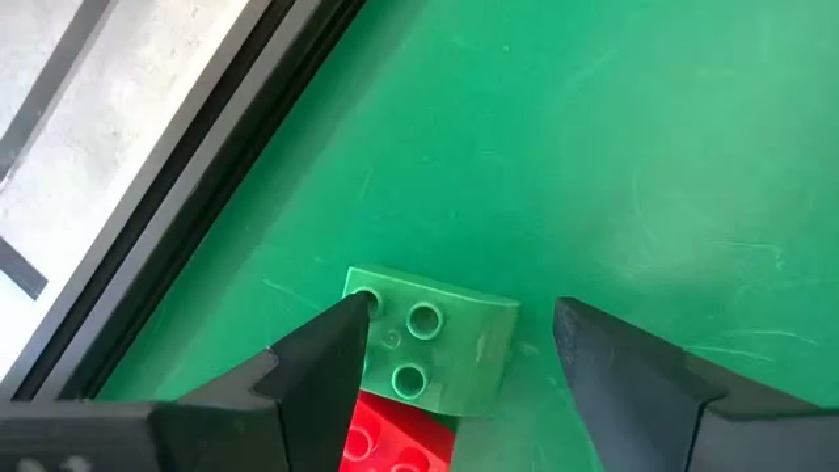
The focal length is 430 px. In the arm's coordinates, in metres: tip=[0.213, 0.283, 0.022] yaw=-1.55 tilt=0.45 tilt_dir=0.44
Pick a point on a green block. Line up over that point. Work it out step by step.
Green block: at (426, 344)
Spot straight below the gripper: (462, 314)
Offset right in the image ≈ -0.008 m
Offset up in the image ≈ -0.007 m
Image right, in the arm's axes = (cos(yaw), sin(yaw)) = (cos(-1.55), sin(-1.55)) = (0.021, -1.000)
Image up, in the arm's axes = (-sin(yaw), cos(yaw)) = (1.000, 0.021)
Move = offset right × image right + offset up × image up = -0.008 × (0.021, -1.000) + (-0.007) × (1.000, 0.021) = (-0.007, 0.008) m
Target = tip + move = (0.213, 0.283) + (-0.007, 0.008) = (0.206, 0.291) m
Length of the move = √((-0.007)² + 0.008²) = 0.011 m
Already lined up (within 0.02 m)? 0.011 < 0.02, so yes
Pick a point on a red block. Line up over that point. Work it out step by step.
Red block: at (392, 443)
Spot straight below the gripper: (462, 314)
Offset right in the image ≈ -0.019 m
Offset up in the image ≈ -0.034 m
Image right, in the arm's axes = (cos(yaw), sin(yaw)) = (cos(-1.55), sin(-1.55)) = (0.021, -1.000)
Image up, in the arm's axes = (-sin(yaw), cos(yaw)) = (1.000, 0.021)
Move = offset right × image right + offset up × image up = -0.019 × (0.021, -1.000) + (-0.034) × (1.000, 0.021) = (-0.034, 0.018) m
Target = tip + move = (0.213, 0.283) + (-0.034, 0.018) = (0.179, 0.301) m
Length of the move = √((-0.034)² + 0.018²) = 0.038 m
Already lined up (within 0.02 m)? 0.038 ≥ 0.02, so no
